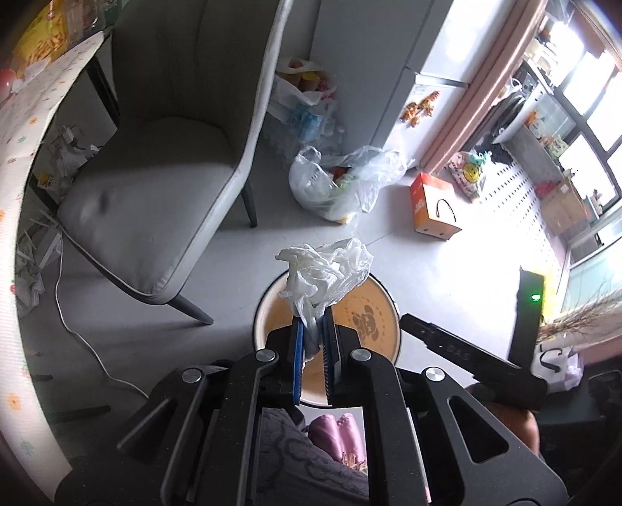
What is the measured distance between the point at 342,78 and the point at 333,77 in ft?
0.18

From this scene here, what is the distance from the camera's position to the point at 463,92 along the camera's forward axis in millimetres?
675

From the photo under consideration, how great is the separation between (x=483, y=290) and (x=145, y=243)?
1.29 m

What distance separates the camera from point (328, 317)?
0.349 feet

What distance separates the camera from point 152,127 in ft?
1.45

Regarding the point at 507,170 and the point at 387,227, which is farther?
the point at 507,170

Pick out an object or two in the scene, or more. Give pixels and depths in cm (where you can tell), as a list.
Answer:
- grey chair (155, 194): 37.0 cm
- crumpled white plastic bag (325, 274): 11.9 cm
- orange paper bag (433, 212): 90.1 cm
- patterned cloth (16, 128)
- round bin (373, 323): 44.8 cm

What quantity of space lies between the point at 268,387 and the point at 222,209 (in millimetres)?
394

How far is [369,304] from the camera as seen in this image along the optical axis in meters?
0.44

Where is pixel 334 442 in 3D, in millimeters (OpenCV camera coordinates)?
(43, 355, 332)

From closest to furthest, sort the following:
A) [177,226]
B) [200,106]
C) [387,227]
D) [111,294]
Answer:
1. [177,226]
2. [200,106]
3. [111,294]
4. [387,227]

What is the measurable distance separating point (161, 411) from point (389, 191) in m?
1.13

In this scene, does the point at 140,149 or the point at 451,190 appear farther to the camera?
the point at 451,190

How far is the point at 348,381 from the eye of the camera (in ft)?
0.23

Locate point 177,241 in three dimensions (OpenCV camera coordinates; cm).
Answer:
(-21.5, -1.3, 34.5)

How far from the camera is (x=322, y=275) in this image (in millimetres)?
118

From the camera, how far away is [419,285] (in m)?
0.89

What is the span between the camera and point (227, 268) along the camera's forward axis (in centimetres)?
78.1
